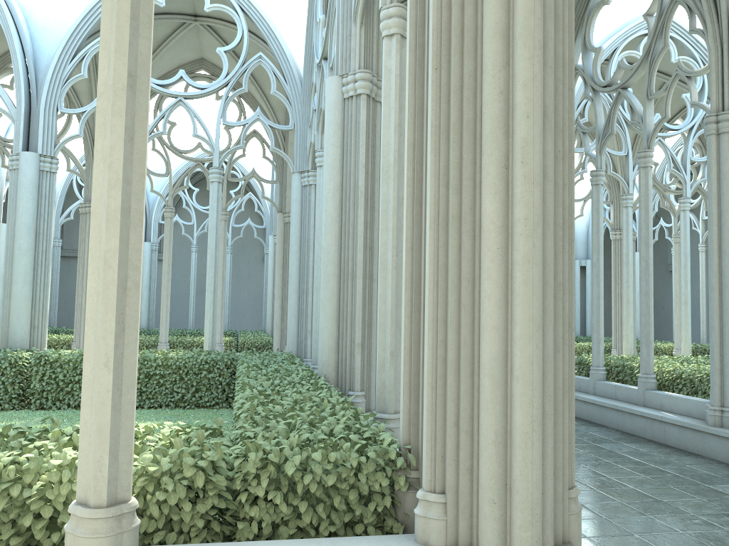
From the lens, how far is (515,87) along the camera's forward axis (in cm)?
265

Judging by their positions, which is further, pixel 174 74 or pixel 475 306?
pixel 174 74

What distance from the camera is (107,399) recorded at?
95.8 inches

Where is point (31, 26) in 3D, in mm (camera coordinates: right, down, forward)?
(-5857, -4341, 11111)

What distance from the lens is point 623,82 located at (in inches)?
388

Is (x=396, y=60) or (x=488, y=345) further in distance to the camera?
(x=396, y=60)

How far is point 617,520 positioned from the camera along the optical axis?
16.2ft

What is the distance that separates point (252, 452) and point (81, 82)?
13.8m

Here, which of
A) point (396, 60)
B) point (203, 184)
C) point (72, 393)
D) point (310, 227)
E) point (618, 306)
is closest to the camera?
point (396, 60)

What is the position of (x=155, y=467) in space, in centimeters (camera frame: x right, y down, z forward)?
(-94, 88, 284)

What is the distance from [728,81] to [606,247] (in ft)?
82.3

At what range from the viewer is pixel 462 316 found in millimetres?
2693

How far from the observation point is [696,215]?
1029 inches

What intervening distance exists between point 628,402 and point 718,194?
11.2 ft

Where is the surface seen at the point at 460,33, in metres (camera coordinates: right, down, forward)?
(0.43, -1.07, 2.81)

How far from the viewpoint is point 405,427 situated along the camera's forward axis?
314cm

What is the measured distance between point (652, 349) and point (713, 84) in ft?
12.1

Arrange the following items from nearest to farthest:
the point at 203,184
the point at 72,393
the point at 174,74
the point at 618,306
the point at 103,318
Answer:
the point at 103,318 < the point at 72,393 < the point at 174,74 < the point at 618,306 < the point at 203,184

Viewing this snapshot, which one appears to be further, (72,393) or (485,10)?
(72,393)

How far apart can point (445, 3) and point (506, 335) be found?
1.51 meters

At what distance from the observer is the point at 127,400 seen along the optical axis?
98.6 inches

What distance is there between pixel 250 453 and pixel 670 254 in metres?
28.1

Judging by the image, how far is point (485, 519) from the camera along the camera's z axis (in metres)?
2.58
